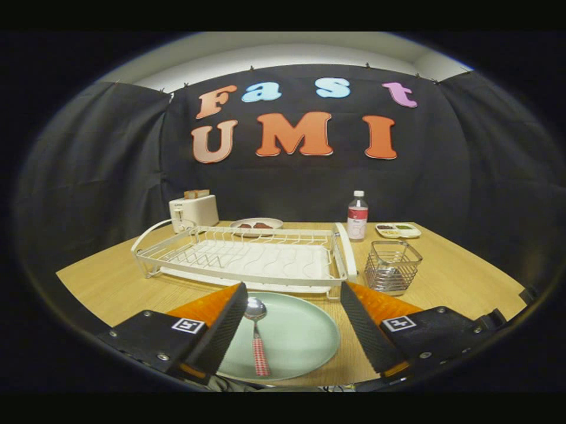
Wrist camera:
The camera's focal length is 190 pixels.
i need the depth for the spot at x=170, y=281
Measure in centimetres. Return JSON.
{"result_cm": 33.0}

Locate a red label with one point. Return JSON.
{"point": [357, 215]}

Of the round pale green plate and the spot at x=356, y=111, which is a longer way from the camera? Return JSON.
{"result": "spot at x=356, y=111"}

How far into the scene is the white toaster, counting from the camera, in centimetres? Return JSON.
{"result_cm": 63.5}

